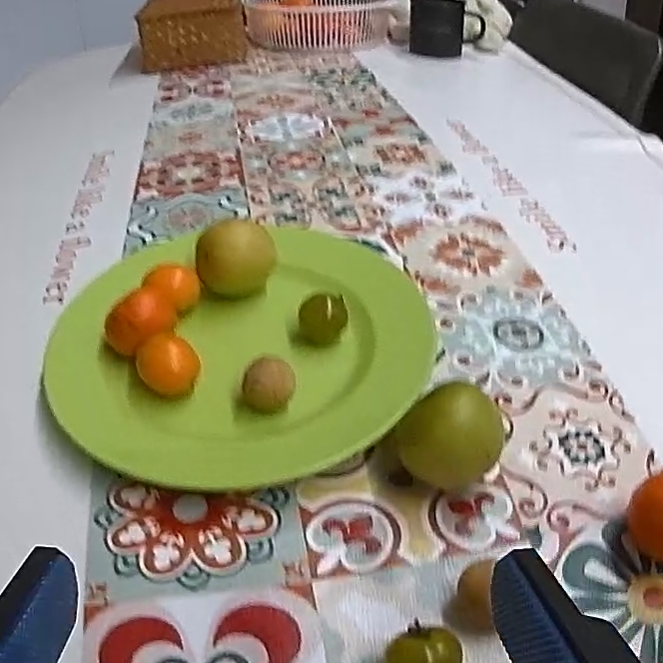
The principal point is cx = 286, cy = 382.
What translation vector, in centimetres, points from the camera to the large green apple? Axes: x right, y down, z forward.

7.0, 1.9, 25.1

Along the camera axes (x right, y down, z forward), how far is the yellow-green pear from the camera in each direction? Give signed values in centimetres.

-2.8, -8.1, 35.9

